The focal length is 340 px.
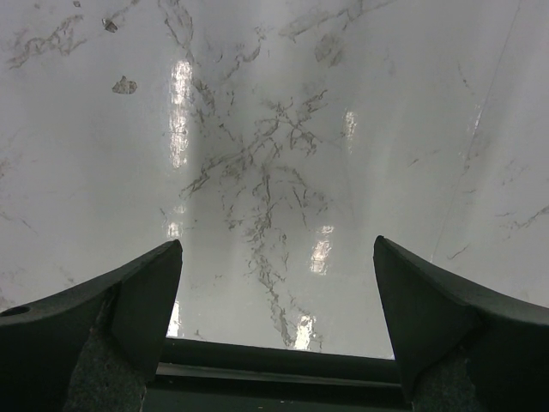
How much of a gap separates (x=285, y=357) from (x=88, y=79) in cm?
18.6

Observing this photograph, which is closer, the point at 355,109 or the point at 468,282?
the point at 468,282

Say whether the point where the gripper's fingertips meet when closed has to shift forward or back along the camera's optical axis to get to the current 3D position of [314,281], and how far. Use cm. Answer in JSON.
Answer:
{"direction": "forward", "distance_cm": 4.0}

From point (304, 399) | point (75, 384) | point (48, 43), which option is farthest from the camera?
point (304, 399)

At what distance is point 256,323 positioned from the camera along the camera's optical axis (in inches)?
7.80

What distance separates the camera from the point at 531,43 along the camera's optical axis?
0.492 ft

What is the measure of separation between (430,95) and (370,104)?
2.8 cm

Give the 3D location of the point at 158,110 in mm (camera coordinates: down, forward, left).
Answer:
(-45, 155, 56)

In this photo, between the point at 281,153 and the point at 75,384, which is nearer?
the point at 75,384

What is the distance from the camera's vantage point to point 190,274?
0.185m

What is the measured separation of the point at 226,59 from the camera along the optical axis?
14.8 cm

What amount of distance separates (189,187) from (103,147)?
0.145 feet

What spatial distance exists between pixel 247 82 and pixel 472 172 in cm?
12.1

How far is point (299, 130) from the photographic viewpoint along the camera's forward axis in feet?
0.525

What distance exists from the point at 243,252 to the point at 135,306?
0.082 m

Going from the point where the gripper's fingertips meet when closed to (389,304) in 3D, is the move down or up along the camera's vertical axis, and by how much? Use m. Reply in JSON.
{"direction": "down", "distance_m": 0.019}

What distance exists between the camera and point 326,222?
17.7 centimetres

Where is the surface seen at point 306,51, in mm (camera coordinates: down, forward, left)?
(-69, 148, -12)

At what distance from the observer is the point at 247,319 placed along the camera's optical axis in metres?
0.197

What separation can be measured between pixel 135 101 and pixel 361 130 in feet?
0.349

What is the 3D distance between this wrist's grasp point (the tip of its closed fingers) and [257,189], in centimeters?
3.6

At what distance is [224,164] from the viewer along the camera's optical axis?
164 mm

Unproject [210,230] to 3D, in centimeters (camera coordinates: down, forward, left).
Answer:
(1.2, 17.6, 3.6)

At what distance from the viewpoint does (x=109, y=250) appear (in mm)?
178

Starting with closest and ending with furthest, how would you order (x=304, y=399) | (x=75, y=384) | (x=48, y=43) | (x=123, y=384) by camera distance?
1. (x=75, y=384)
2. (x=123, y=384)
3. (x=48, y=43)
4. (x=304, y=399)

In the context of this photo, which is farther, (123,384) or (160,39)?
(160,39)

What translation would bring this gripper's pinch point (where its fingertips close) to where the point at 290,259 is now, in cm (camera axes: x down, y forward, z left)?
(1.0, 3.5, -0.8)
